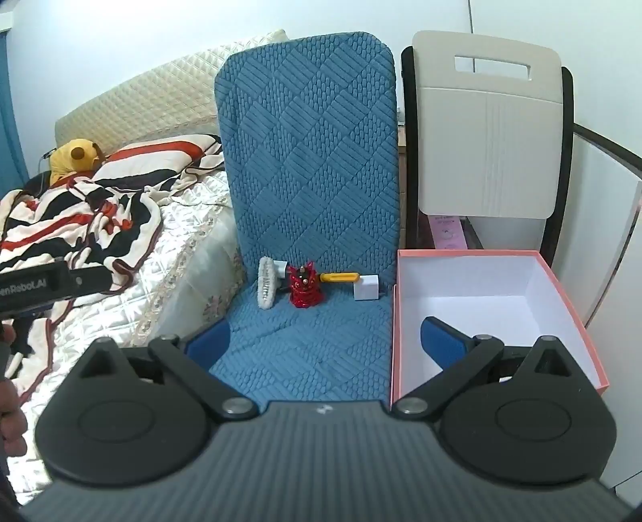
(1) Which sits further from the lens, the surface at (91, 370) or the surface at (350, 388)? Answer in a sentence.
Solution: In this photo, of the surface at (350, 388) and the surface at (91, 370), the more distant one is the surface at (350, 388).
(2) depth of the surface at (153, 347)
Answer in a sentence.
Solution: The surface at (153, 347) is at a depth of 2.9in.
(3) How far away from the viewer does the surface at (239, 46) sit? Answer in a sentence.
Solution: The distance from the camera to the surface at (239, 46) is 40.8in.
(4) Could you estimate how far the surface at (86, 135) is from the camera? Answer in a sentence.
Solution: From the lens, the surface at (86, 135) is about 51.3in away.
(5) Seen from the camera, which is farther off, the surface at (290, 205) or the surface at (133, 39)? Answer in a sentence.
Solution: Given the surface at (290, 205) and the surface at (133, 39), the farther one from the lens is the surface at (133, 39).
